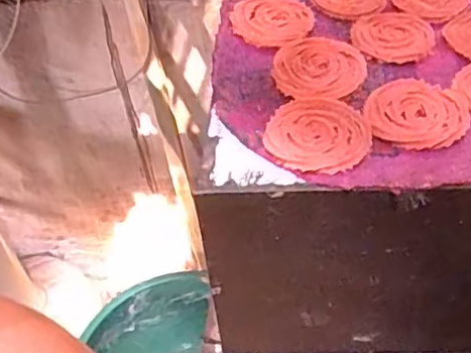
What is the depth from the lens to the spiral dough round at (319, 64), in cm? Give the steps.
Edges: (272, 67), (367, 68)
True size across the view ~ 8.7 cm
Size in the image = sqrt((367 - 272)**2 + (68 - 67)**2) = 95 px
Focal length ~ 610 px
Distance from the camera = focal length * true size / size in the image = 610 * 8.7 / 95 = 55.9 cm
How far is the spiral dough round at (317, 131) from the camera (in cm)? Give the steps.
Edges: (262, 136), (372, 136)
True size across the view ~ 8.9 cm
Size in the image = 372 - 262 = 110 px
Distance from the camera = focal length * true size / size in the image = 610 * 8.9 / 110 = 49.4 cm
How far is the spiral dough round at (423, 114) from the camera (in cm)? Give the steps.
Edges: (363, 114), (470, 114)
True size across the view ~ 9.0 cm
Size in the image = 470 - 363 = 107 px
Distance from the camera = focal length * true size / size in the image = 610 * 9.0 / 107 = 51.3 cm
